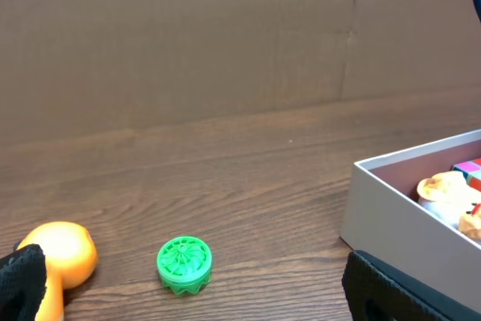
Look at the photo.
required lateral move for the box at pixel (391, 229): Right
gripper lateral delta to the colour cube at pixel (480, 169): Right by 28.4 cm
sideways offset of the green round cap at pixel (183, 255) from fingertips: Left by 1.2 cm
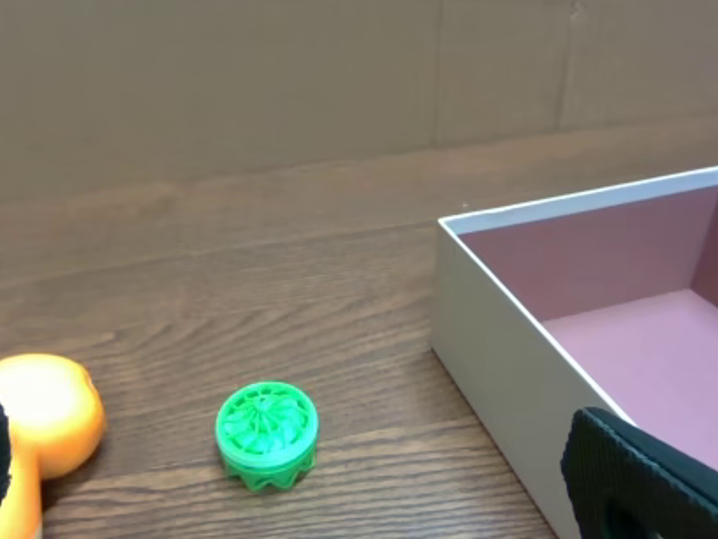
required lateral move for the orange toy at pixel (39, 383): Left
gripper lateral delta to the box at pixel (643, 300): Right by 23.1 cm
sideways offset of the green cap at pixel (266, 427) from fingertips: Left by 1.2 cm
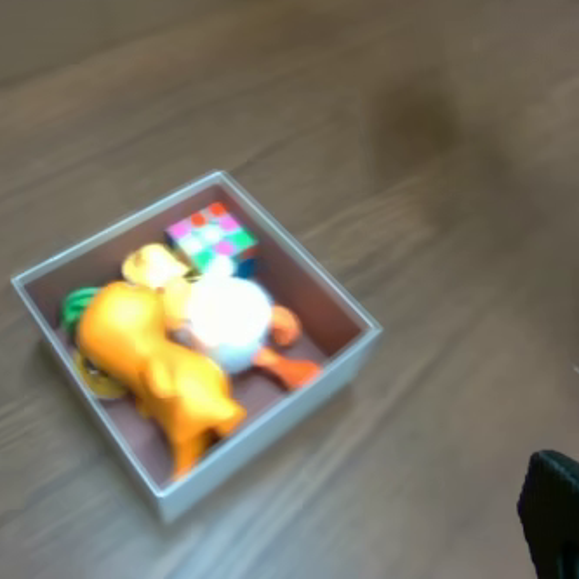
required lateral move for the orange toy at pixel (174, 379): Left
